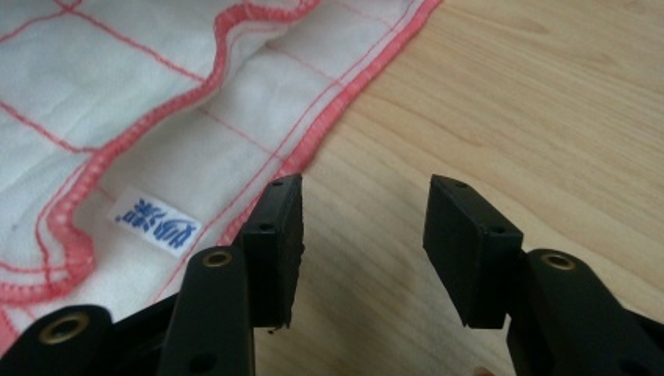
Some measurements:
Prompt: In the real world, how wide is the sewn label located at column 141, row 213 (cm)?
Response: ~1.3 centimeters

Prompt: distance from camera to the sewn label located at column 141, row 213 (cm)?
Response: ~11.6 centimeters

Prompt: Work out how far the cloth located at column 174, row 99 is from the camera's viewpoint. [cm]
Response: ~13.7 centimeters

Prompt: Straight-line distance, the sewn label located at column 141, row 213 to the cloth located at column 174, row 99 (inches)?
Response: ~1.9 inches

